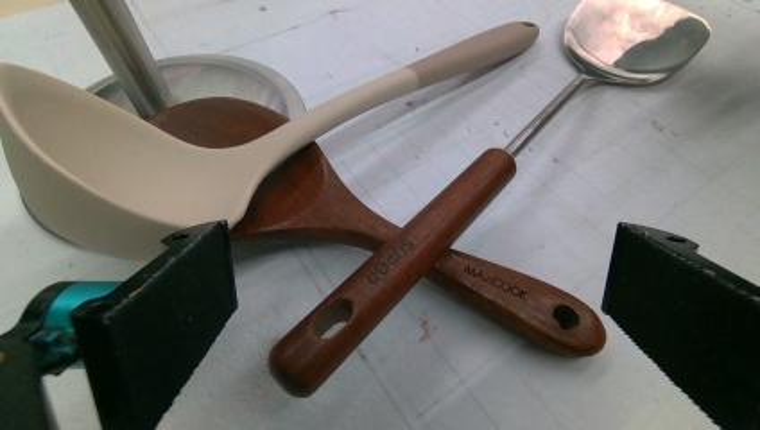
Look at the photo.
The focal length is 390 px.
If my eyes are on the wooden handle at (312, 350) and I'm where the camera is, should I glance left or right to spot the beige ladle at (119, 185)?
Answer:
left
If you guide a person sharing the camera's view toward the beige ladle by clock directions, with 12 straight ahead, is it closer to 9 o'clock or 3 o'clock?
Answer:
9 o'clock
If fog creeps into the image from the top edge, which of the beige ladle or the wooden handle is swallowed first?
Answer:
the beige ladle
